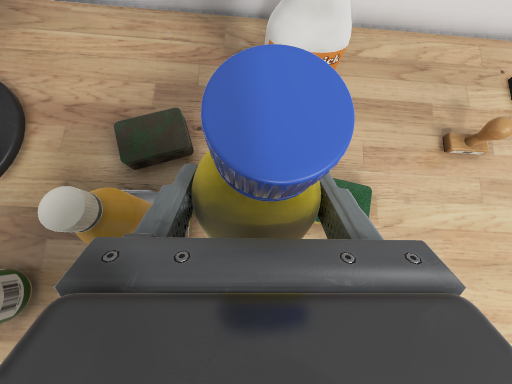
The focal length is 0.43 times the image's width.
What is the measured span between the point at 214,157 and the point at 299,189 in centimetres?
2.2

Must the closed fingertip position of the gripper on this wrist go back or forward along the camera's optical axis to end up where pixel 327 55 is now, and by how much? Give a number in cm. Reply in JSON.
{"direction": "forward", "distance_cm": 12.9}

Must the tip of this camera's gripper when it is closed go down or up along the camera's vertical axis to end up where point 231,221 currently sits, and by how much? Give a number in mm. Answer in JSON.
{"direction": "down", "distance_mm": 22}

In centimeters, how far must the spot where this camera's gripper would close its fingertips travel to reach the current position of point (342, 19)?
22.4

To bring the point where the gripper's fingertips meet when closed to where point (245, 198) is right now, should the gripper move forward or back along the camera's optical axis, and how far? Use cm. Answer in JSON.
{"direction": "back", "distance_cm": 8.2}

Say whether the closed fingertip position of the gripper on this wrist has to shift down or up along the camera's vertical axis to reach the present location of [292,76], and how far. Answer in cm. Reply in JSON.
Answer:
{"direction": "up", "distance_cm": 1.7}

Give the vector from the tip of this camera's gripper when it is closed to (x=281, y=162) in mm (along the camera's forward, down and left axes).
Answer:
(-113, 3, -6)

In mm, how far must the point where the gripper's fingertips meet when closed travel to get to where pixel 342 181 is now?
202

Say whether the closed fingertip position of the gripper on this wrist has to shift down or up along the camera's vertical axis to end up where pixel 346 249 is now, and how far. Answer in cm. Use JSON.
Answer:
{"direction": "down", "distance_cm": 2.8}

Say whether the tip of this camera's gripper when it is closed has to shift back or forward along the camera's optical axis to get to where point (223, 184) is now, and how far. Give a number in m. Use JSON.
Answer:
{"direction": "back", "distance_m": 0.079}

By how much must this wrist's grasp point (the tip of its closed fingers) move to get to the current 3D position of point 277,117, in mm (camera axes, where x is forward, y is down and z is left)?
(-111, -7, -5)

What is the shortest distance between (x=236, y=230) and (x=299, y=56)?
72 mm

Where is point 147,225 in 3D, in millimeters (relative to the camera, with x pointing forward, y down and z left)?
(100, 14, 46)

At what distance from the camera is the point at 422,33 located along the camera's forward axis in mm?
427

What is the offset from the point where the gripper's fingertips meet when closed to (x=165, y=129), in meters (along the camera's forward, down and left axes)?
(0.164, -0.078, 0.126)

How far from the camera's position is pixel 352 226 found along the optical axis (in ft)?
0.346

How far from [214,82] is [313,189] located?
6.4 cm

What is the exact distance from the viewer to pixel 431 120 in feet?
1.278

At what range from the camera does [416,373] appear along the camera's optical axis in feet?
0.151

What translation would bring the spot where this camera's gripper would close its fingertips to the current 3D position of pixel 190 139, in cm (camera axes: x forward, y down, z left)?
(18.8, -6.9, 9.8)
